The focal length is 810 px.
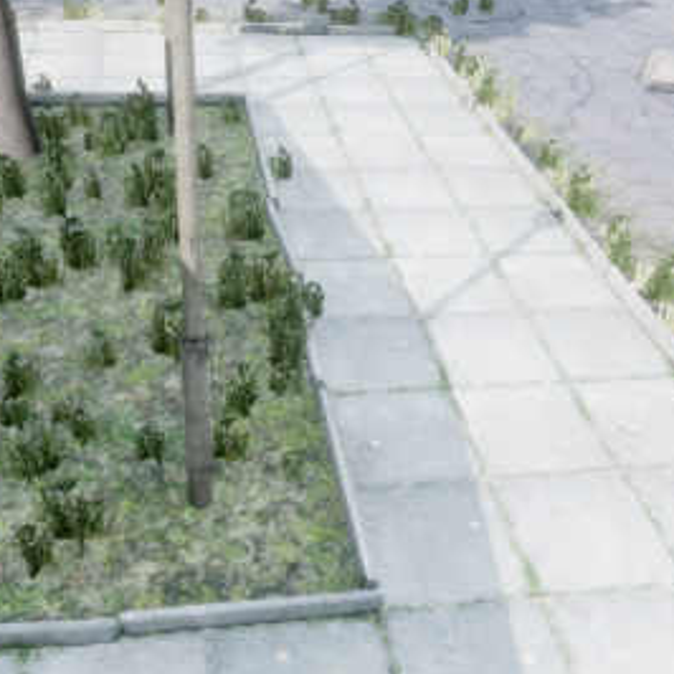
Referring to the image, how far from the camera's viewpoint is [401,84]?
12.0m

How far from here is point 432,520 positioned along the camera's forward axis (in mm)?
5298

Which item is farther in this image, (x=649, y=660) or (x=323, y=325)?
(x=323, y=325)

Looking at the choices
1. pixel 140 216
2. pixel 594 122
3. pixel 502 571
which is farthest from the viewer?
pixel 594 122

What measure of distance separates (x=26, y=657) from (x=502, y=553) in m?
2.91

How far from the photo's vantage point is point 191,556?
16.0ft

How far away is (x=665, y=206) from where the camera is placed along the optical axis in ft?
30.9

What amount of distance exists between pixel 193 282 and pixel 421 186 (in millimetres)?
5587

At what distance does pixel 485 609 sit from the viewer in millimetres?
4760

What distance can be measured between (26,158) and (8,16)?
1.45 metres

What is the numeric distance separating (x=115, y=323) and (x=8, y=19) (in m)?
3.97

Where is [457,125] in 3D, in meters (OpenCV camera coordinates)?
(1.55, -2.72, 10.93)

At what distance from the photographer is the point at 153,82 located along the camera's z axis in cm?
1138

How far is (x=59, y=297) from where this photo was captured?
7030mm

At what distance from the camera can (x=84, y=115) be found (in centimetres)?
991

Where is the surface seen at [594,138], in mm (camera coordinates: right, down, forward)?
(3316, -2534, 10920)

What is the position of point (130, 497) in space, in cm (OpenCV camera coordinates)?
(-137, 108, 523)

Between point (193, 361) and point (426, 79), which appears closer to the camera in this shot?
point (193, 361)

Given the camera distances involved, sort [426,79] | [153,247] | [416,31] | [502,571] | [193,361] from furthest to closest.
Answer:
[416,31] → [426,79] → [153,247] → [502,571] → [193,361]

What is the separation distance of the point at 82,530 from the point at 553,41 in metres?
12.4

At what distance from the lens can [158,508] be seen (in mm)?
5180

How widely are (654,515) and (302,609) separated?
101 inches

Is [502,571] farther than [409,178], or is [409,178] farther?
[409,178]
